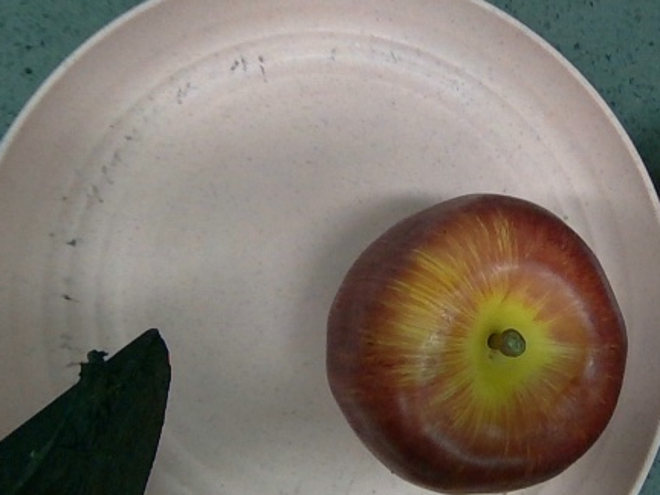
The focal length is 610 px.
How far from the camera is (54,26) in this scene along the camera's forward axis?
0.234 m

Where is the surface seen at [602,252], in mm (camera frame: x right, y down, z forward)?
(100, 2, 218)

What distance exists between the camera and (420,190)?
22.8 centimetres

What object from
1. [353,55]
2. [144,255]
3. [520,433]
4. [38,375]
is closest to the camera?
[520,433]

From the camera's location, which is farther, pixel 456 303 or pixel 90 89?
pixel 90 89

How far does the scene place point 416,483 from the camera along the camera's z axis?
0.503 feet

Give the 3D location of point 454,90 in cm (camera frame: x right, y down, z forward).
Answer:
(4.8, -6.0, 23.3)

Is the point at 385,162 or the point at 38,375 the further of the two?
the point at 385,162

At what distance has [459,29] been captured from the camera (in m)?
0.225

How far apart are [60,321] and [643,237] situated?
0.199m

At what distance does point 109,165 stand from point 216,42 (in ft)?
0.190

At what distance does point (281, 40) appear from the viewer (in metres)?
0.226

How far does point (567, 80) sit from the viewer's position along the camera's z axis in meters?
0.219

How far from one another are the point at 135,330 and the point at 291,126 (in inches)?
3.58

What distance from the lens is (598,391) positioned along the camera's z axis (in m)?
0.145

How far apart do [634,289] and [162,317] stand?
16.3cm

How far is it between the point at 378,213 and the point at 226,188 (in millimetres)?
55

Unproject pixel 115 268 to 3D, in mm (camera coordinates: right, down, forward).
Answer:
(-72, 7, 208)

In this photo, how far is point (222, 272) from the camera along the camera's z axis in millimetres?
212

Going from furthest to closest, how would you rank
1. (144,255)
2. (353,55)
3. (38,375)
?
(353,55), (144,255), (38,375)

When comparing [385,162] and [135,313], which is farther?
[385,162]

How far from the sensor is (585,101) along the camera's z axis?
8.55 inches

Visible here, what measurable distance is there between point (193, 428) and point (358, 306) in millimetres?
80
